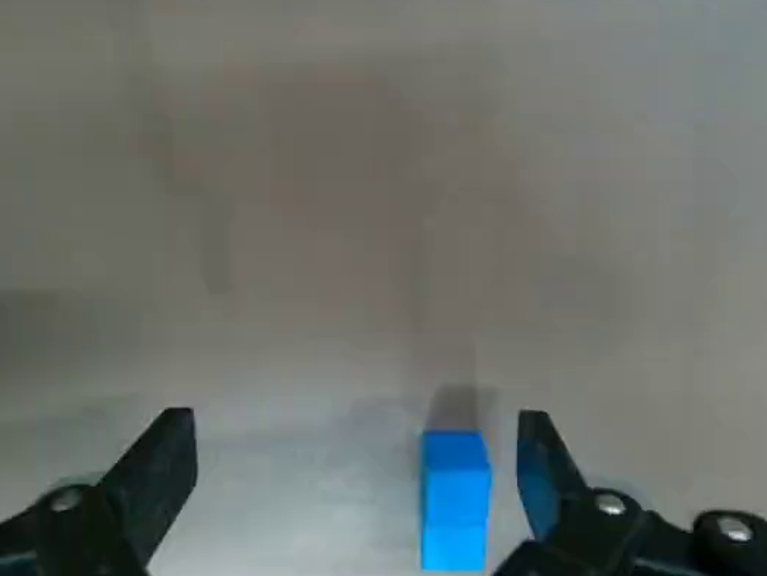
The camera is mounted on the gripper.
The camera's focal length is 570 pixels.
[INFO] Cam-frame end effector up/down to face the small blue magnetic cube at <454, 466>: down
[INFO] sideways move to the small blue magnetic cube at <454, 466> (cm): right 2.7
[INFO] forward reach from the fingertips to the small blue magnetic cube at <454, 466> (cm): 1.0
